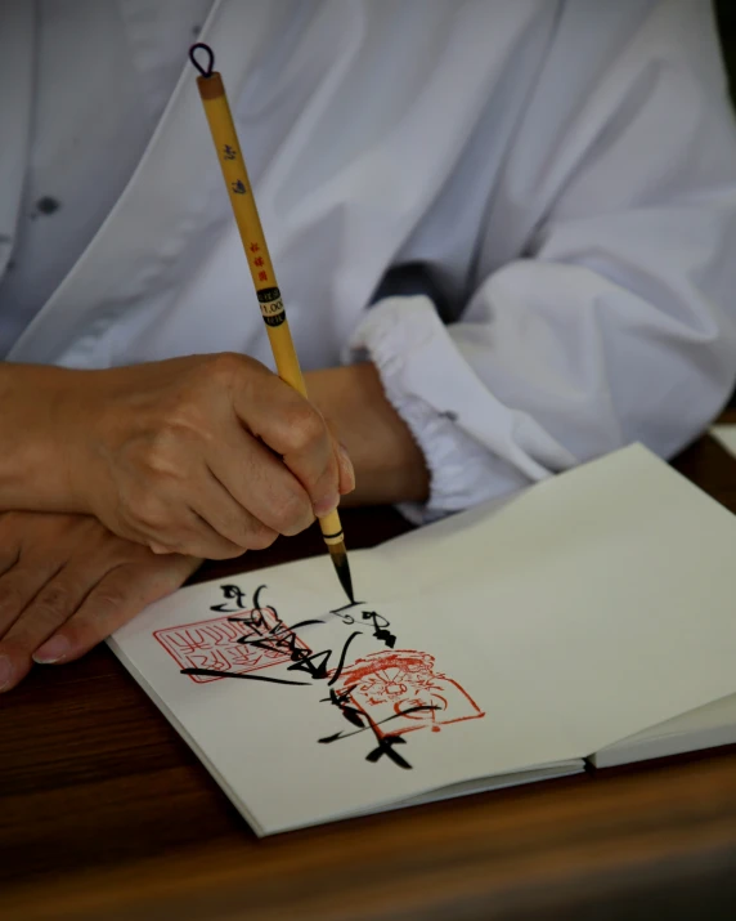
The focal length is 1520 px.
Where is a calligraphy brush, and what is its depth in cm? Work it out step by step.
Location: (259, 267)
Opposite edges: (197, 43), (351, 599)
Size in the image = √((351 - 197)² + (599 - 43)²) = 577 px
Actual size ≈ 19.2 cm
Distance from the camera = focal length × actual size / size in the image = 1520 × 19.2 / 577 = 50.6 cm
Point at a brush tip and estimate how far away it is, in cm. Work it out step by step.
Location: (344, 573)
Opposite edges: (337, 553), (353, 603)
Size in the image = √((353 - 337)² + (603 - 553)²) = 52 px
Actual size ≈ 1.9 cm
Distance from the camera = focal length × actual size / size in the image = 1520 × 1.9 / 52 = 55.5 cm
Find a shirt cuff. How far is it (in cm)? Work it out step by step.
Location: (423, 410)
Opposite edges: (385, 299), (472, 505)
Size in the image = √((472 - 385)² + (505 - 299)²) = 224 px
Actual size ≈ 9.3 cm
Distance from the camera = focal length × actual size / size in the image = 1520 × 9.3 / 224 = 63.1 cm
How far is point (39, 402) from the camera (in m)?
0.596
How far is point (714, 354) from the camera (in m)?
0.679
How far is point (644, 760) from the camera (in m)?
0.491
